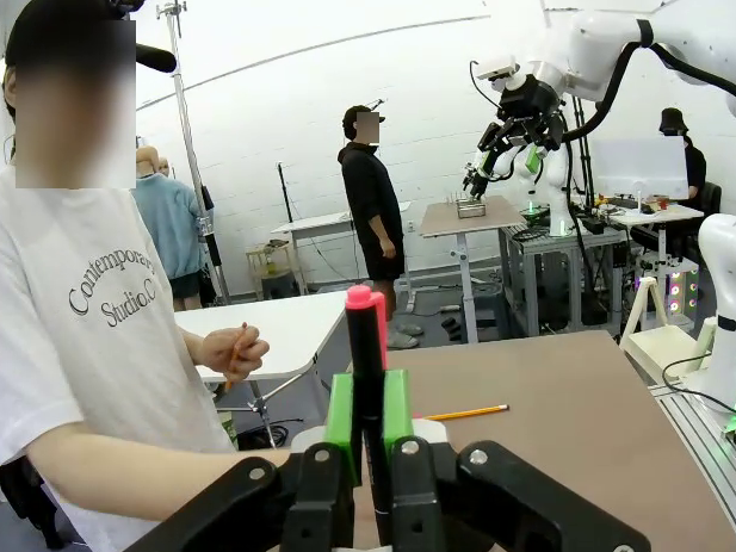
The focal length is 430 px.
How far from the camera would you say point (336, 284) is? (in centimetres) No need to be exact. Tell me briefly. The camera is separated from point (336, 284) by 459 cm.
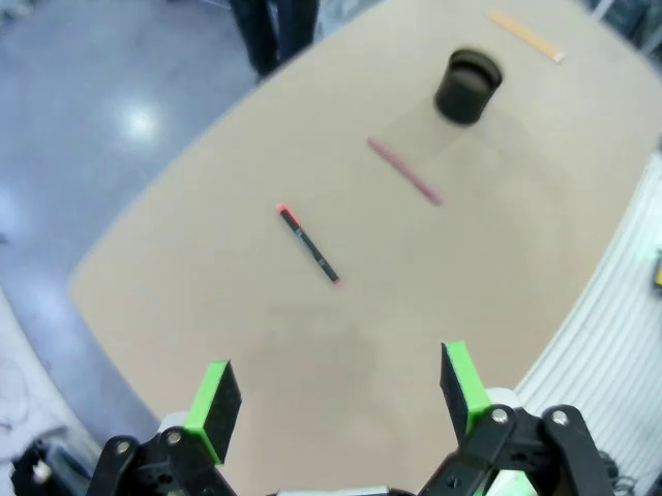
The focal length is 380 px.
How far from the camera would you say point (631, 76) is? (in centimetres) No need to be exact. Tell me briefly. The camera is separated from point (631, 76) by 58 cm.
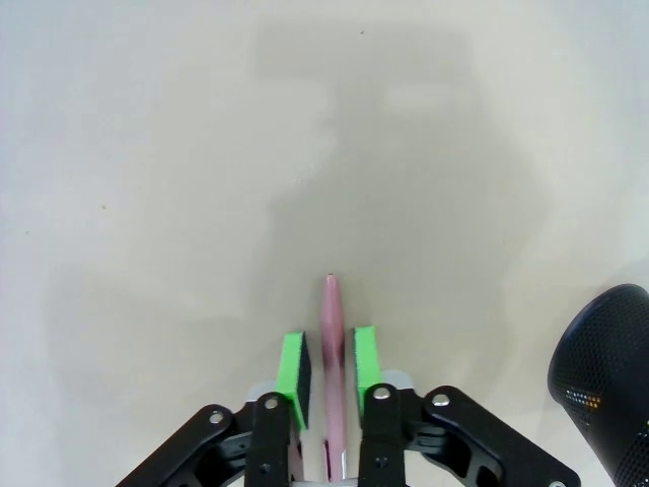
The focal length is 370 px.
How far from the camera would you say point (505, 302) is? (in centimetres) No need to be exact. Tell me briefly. The camera is separated from point (505, 302) by 15 cm.
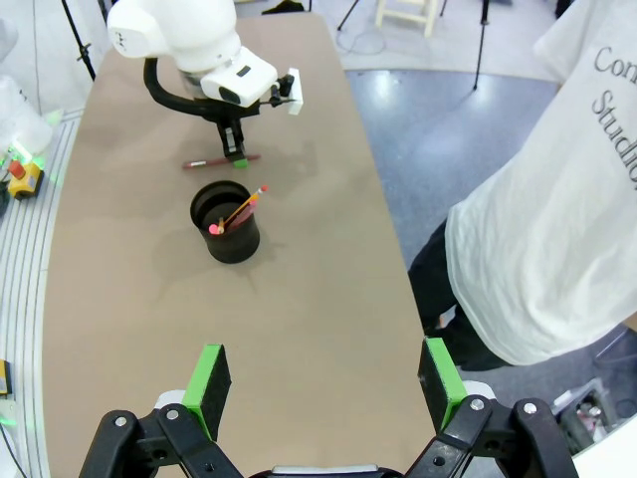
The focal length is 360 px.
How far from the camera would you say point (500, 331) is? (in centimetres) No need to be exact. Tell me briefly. The camera is separated from point (500, 331) by 55 cm.
